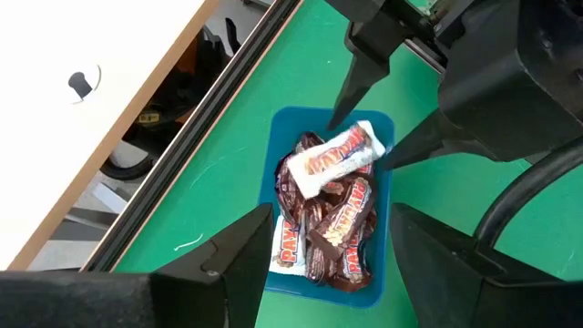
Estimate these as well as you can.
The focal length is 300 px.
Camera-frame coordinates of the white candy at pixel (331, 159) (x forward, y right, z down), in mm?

[307, 39, -8]

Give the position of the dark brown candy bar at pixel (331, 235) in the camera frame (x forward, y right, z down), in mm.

[291, 37, 67]

